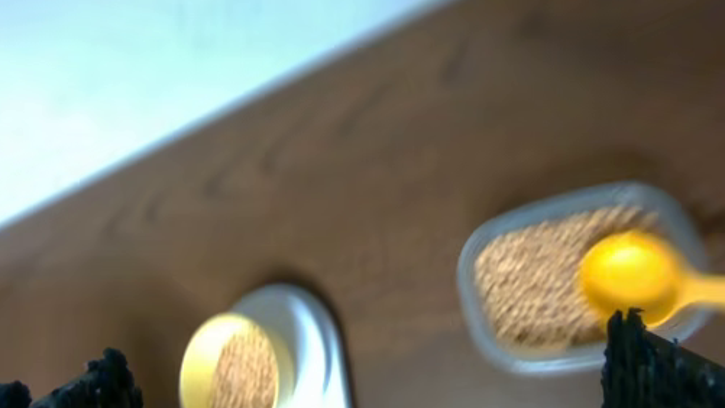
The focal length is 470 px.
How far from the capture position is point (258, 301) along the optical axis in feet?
1.624

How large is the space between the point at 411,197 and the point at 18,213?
70.2 cm

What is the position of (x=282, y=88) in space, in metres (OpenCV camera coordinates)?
(-0.102, -0.147, 0.600)

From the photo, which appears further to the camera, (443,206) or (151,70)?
(151,70)

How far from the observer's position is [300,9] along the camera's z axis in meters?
0.499

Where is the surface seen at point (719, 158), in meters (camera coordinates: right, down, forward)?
(0.290, -0.037, 0.384)

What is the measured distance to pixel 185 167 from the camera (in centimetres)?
64.3

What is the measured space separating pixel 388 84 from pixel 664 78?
0.265 metres

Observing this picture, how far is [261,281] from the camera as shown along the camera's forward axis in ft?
1.788

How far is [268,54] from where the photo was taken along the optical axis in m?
0.552

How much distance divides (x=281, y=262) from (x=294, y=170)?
11.1cm

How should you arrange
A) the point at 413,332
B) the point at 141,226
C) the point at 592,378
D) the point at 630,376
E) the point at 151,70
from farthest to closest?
the point at 141,226, the point at 151,70, the point at 413,332, the point at 592,378, the point at 630,376

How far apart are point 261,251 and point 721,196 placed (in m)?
0.448

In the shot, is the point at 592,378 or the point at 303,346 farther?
the point at 303,346

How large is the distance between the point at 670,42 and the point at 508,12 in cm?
15.3

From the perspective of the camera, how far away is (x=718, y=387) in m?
0.065

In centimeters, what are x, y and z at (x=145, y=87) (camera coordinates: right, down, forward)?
(-26.0, -14.0, 55.8)

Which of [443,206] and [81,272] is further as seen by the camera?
[81,272]

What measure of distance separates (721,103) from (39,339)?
2.927 ft

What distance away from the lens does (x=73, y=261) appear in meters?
0.702

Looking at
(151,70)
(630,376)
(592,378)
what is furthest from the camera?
(151,70)

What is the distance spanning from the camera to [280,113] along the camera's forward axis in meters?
0.594

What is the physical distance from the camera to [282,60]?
566mm
